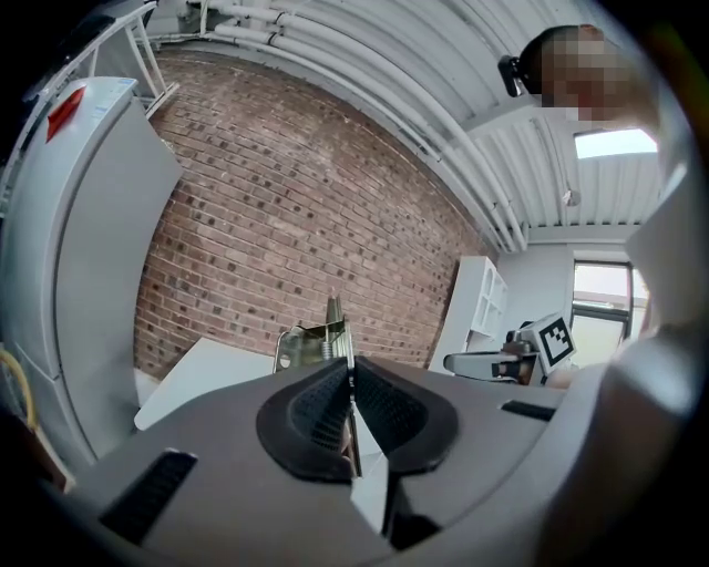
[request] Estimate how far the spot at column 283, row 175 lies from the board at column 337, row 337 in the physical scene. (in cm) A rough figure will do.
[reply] 98
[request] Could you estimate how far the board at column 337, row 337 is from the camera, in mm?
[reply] 111
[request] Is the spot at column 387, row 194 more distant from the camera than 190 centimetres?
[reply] no
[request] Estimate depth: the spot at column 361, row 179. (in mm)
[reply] 998
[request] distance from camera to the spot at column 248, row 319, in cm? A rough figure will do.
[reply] 77
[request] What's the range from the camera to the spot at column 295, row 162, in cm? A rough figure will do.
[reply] 80
